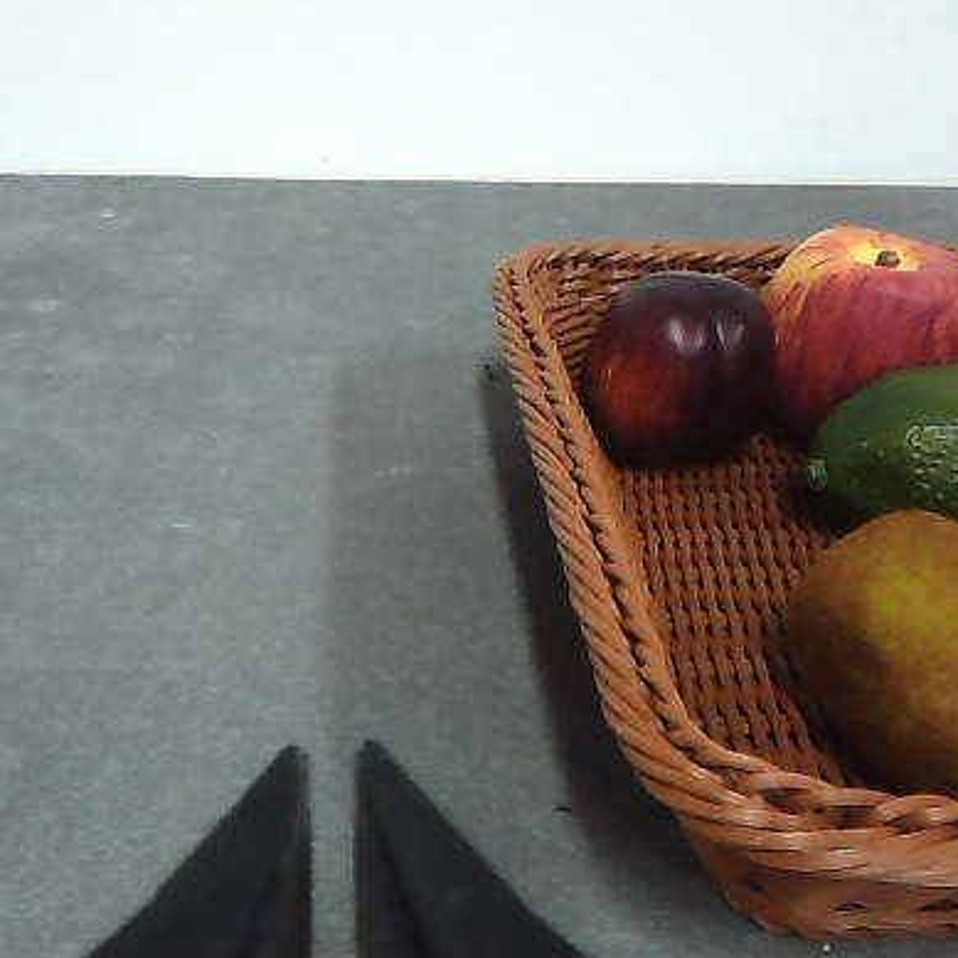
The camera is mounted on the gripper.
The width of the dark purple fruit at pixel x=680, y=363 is 6.1 cm.
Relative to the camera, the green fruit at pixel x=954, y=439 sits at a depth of 31.9 cm.
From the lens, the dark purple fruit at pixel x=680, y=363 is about 35.9 cm away.
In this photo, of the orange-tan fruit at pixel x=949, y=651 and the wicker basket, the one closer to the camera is the wicker basket.
